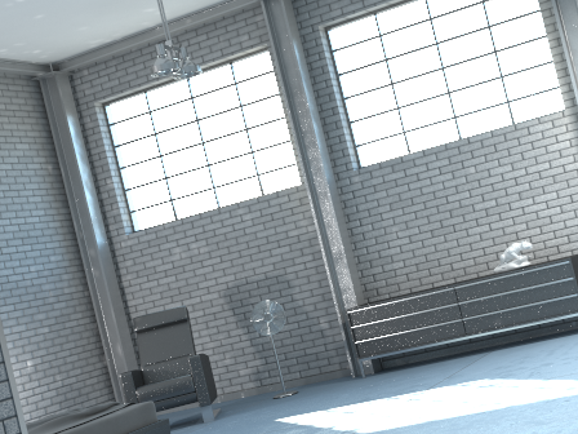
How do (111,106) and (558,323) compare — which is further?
(111,106)

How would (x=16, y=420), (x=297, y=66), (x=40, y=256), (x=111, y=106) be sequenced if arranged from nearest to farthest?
(x=16, y=420), (x=297, y=66), (x=40, y=256), (x=111, y=106)

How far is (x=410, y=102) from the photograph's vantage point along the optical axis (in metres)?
11.4

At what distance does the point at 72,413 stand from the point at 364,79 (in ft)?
15.6

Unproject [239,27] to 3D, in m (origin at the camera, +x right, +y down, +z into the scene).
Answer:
(-0.51, -1.96, 11.95)

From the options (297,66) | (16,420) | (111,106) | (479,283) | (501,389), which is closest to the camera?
(16,420)

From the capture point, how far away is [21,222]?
12.0m

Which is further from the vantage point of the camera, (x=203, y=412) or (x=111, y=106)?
(x=111, y=106)

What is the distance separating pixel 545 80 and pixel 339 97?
6.85ft

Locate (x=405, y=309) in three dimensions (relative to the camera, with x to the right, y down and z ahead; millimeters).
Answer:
(1104, 872, 10752)

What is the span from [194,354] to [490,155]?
135 inches

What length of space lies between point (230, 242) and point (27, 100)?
107 inches

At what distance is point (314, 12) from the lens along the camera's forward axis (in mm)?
11574

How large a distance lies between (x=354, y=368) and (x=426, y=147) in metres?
2.30

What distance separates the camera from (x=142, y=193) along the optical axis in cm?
1279

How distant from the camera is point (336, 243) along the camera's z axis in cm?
1136

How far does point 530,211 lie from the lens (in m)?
10.7

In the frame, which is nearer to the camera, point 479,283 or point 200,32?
point 479,283

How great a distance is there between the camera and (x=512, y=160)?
1076 centimetres

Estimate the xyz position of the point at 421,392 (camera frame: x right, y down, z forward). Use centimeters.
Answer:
(102, 135, 874)

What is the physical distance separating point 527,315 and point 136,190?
478cm

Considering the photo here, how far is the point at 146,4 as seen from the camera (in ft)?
36.7

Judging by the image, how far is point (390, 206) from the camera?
37.1 feet
